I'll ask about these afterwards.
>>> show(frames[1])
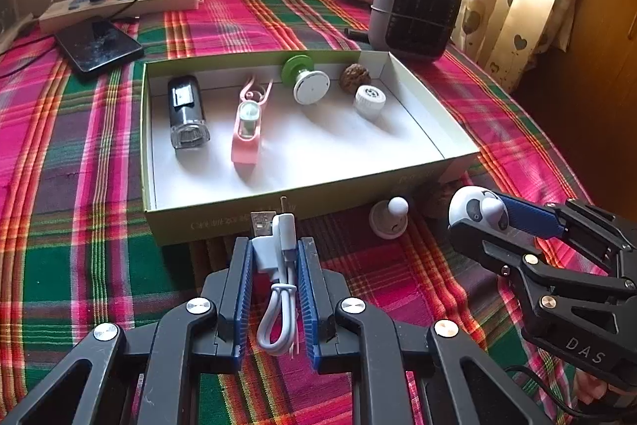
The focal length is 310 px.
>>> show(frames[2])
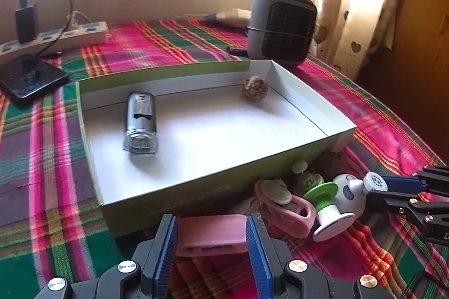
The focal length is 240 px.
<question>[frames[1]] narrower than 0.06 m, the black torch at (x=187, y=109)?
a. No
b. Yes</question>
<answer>b.</answer>
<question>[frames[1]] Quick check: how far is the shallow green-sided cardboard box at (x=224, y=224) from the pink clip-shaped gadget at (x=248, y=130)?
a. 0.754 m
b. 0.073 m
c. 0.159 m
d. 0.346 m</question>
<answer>b.</answer>
